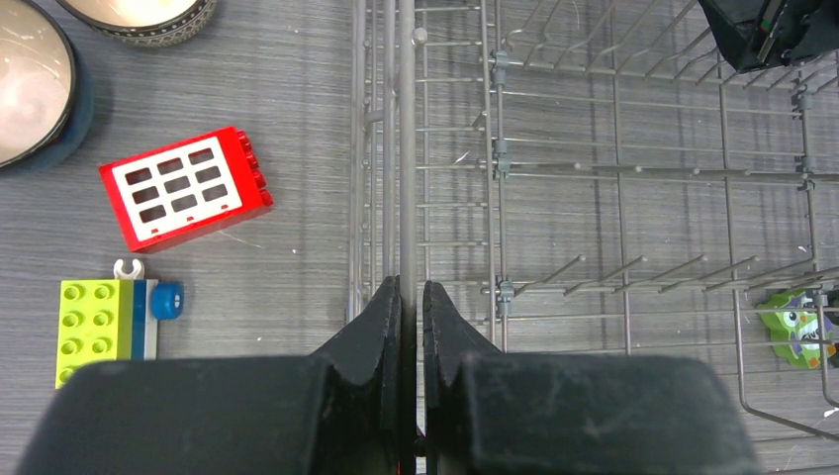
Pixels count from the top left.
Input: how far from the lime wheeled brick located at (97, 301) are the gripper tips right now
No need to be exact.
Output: 22 centimetres.
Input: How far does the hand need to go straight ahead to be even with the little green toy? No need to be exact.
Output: 12 centimetres.
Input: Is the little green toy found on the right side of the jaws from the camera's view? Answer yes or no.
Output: Yes.
